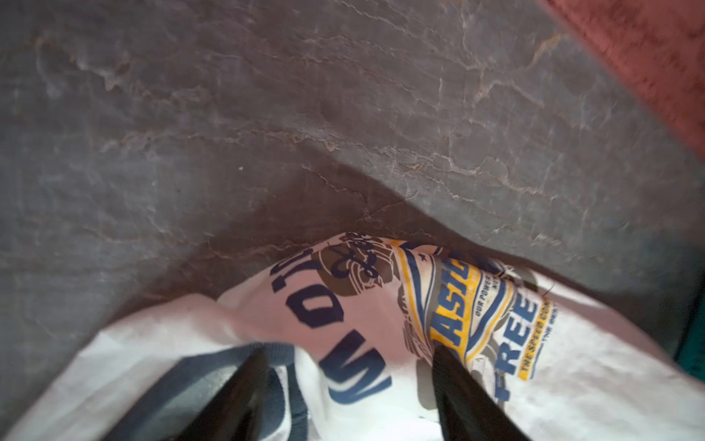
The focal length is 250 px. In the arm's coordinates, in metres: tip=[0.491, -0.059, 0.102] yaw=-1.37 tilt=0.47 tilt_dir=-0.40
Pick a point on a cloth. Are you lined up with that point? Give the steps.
Cloth: pixel (365, 299)
Going straight down, the gripper lands at: (344, 354)
Error right in the image ≈ 0.016 m
Error up in the image ≈ 0.013 m
Image right, in the arm's axes = (cos(yaw), sin(yaw)) = (cos(-1.37), sin(-1.37)) = (0.199, -0.980)
Image up, in the arm's axes = (-sin(yaw), cos(yaw)) = (0.980, 0.199)
Move = error right · image right + error up · image up = 0.016 · (0.199, -0.980) + 0.013 · (0.980, 0.199) = (0.016, -0.013) m
Target = tip + move = (0.491, -0.059) + (0.016, -0.013) = (0.507, -0.072) m
Length of the move = √(0.016² + (-0.013)²) = 0.021 m
Lined up (within 0.02 m)? 0.021 ≥ 0.02, so no
